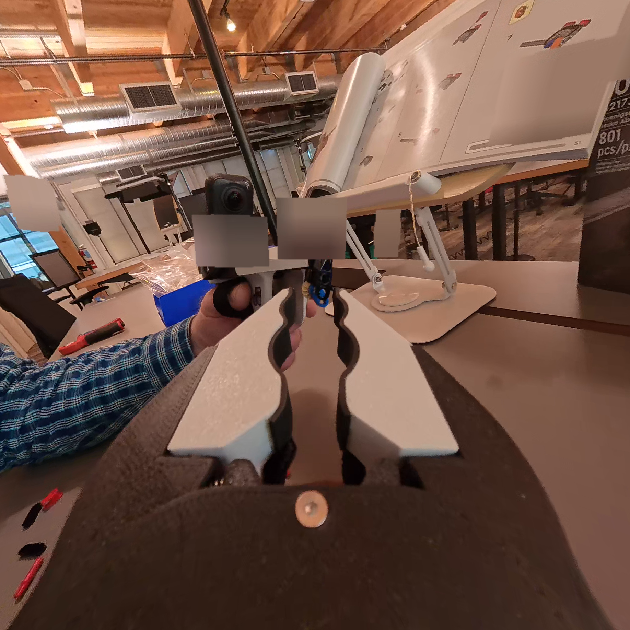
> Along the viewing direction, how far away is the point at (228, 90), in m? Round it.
~1.04 metres
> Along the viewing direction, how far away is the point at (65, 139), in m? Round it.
~4.80 metres
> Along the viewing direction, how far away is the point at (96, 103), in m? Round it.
~3.63 metres
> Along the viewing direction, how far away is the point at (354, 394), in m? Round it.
~0.08 metres
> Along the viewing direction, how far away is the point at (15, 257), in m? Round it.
~4.83 metres
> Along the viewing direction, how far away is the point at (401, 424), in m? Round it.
~0.07 metres
